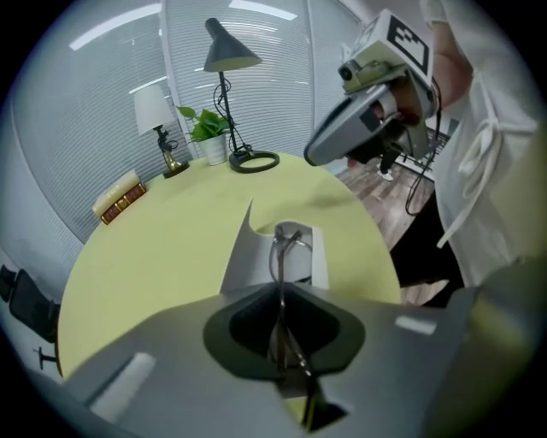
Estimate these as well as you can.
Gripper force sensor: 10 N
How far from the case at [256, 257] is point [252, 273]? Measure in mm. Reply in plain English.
About 19 mm.
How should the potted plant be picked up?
Hold it by the pot and keep it upright so the leaves and soil aren't disturbed.
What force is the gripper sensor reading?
10 N
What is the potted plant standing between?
Two table lamps
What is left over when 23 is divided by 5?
The remainder is 3, because 5 goes into 23 four times to make 20.
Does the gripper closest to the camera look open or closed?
Closed on something thin
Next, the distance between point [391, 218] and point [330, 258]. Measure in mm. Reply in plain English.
Straight line: 1587 mm.
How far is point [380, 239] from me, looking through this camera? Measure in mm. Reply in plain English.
Point [380, 239] sits about 148 mm away.
